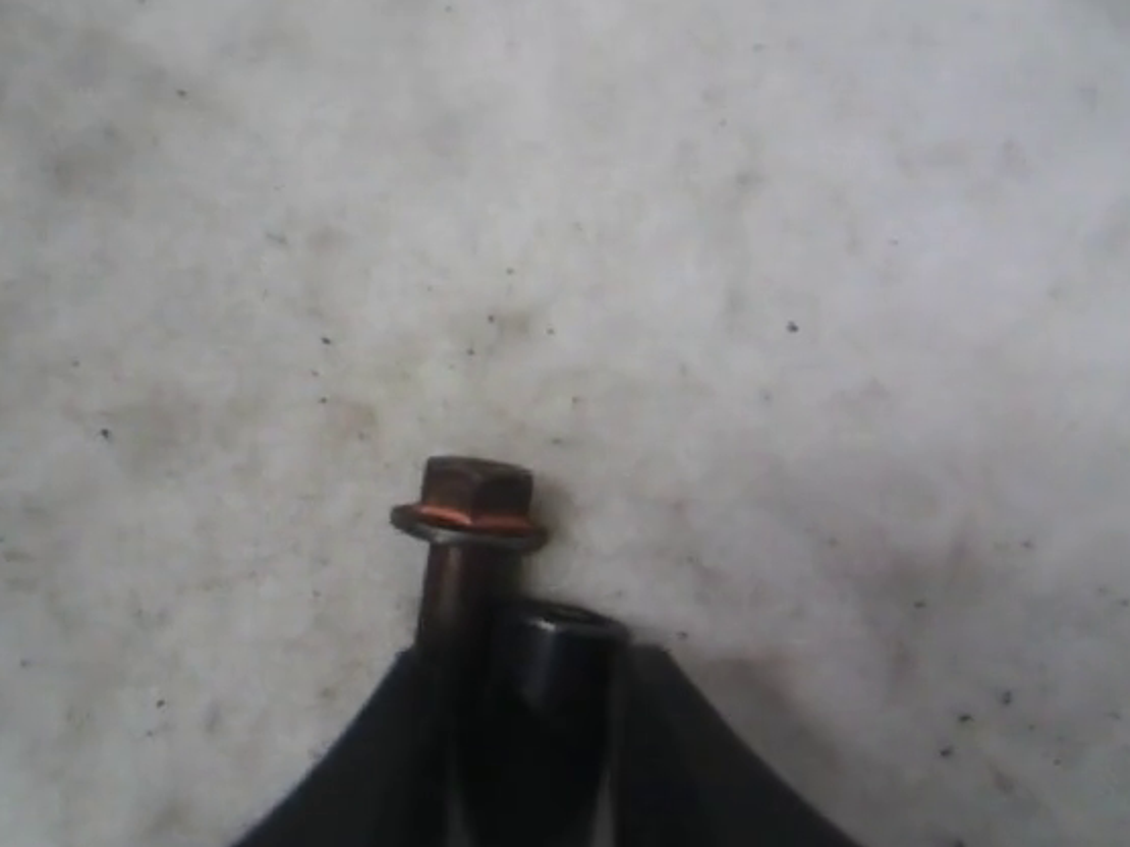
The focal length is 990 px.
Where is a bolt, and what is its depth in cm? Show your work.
Location: (477, 528)
Edges: (415, 631), (499, 463)
Size in the image = √((499 − 415)² + (631 − 463)²) = 188 px
Actual size ≈ 2.3 cm
Depth = focal length × actual size / size in the image = 990 × 2.3 / 188 = 12.1 cm
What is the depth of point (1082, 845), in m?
0.12
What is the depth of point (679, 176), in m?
0.13
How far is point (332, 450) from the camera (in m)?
0.14
